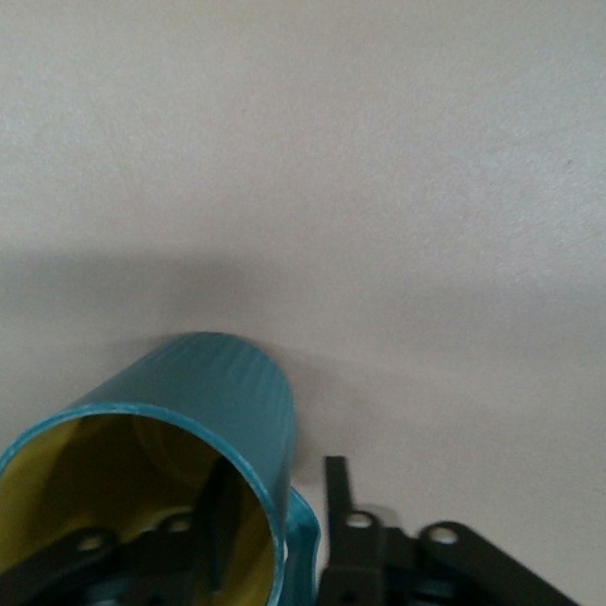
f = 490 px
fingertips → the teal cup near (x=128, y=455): 0.07 m
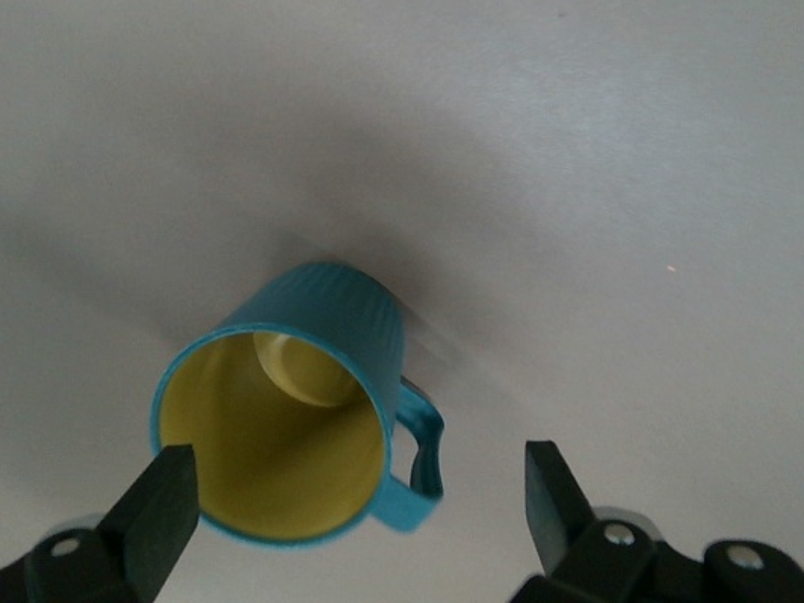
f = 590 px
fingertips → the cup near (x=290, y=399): 0.13 m
